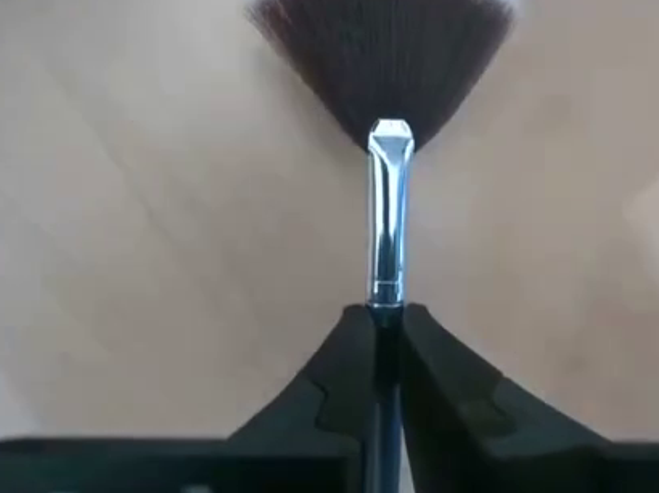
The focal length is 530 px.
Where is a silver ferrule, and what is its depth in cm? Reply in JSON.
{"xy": [391, 140], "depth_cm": 10.6}
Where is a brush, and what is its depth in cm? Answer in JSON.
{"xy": [388, 32], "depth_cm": 10.7}
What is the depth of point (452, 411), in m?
0.070
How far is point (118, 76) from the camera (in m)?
0.109
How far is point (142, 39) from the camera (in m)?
0.109
